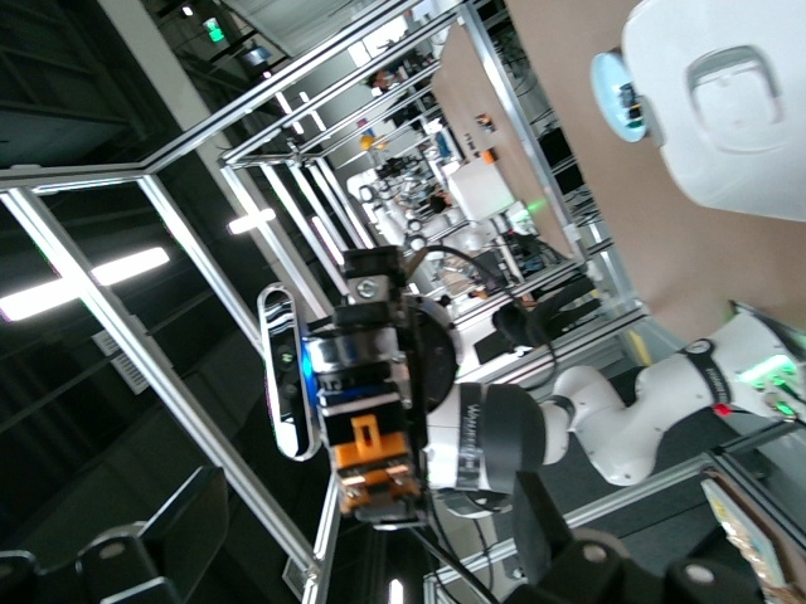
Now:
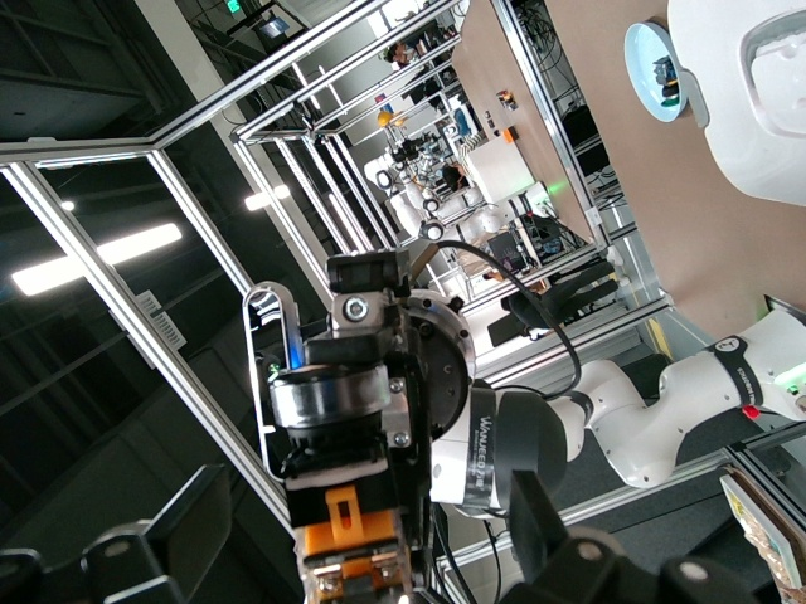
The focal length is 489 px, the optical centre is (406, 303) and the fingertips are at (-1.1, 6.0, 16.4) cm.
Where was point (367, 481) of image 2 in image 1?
[384, 409]
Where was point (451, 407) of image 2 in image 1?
[443, 384]
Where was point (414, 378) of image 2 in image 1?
[412, 355]
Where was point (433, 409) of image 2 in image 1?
[428, 384]
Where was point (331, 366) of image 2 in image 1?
[352, 326]
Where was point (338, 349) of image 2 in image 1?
[357, 313]
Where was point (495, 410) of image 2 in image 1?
[482, 399]
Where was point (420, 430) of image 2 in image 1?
[417, 399]
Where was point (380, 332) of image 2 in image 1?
[389, 303]
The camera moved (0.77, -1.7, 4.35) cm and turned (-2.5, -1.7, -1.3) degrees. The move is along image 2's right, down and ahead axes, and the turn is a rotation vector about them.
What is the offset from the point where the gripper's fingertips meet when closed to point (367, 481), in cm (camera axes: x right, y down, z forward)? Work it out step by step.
Match in image 1: (384, 409)
Lens distortion: small
With the camera's turn undone = (384, 409) rotated by (2.5, 1.7, 1.3) degrees = (397, 386)
Parallax in y = 386 − 481 = -95 px
Pixels from centre = 386 − 303 = 83 px
Depth = (focal length × move down − pixels from centre × move ahead) ÷ parallax = (489 × (-1.7) − 83 × 4.35) ÷ (-95) = (-831.3 − 361.05) ÷ (-95) = -1192.35 ÷ (-95) = 12.6 cm
Right of the camera = (x − centre x) × depth ÷ focal length = (367 − 406) × 12.6 ÷ 489 = -1.0 cm
Down from the camera = (y − centre y) × depth ÷ focal length = (481 − 303) × 12.6 ÷ 489 = 4.6 cm
From the fingertips = (right, down, depth) − fingertips = (-1.0, 4.6, 12.6) − (-1.1, 6.0, 16.4) = (0.1, -1.4, -3.8) cm
Between the fingers? no
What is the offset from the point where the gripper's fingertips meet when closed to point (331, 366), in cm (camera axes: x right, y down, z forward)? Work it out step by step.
Match in image 1: (352, 326)
Lens distortion: small
With the camera's turn undone = (352, 326) rotated by (2.5, 1.7, 1.3) degrees = (366, 304)
Parallax in y = 304 − 366 = -62 px
Pixels from centre = 304 − 303 = 1 px
Depth = (focal length × move down − pixels from centre × move ahead) ÷ parallax = (489 × (-1.7) − 1 × 4.35) ÷ (-62) = (-831.3 − 4.35) ÷ (-62) = -835.65 ÷ (-62) = 13.5 cm
Right of the camera = (x − centre x) × depth ÷ focal length = (331 − 406) × 13.5 ÷ 489 = -2.1 cm
Down from the camera = (y − centre y) × depth ÷ focal length = (366 − 303) × 13.5 ÷ 489 = 1.7 cm
From the fingertips = (right, down, depth) − fingertips = (-2.1, 1.7, 13.5) − (-1.1, 6.0, 16.4) = (-1.0, -4.3, -2.9) cm
Between the fingers? no
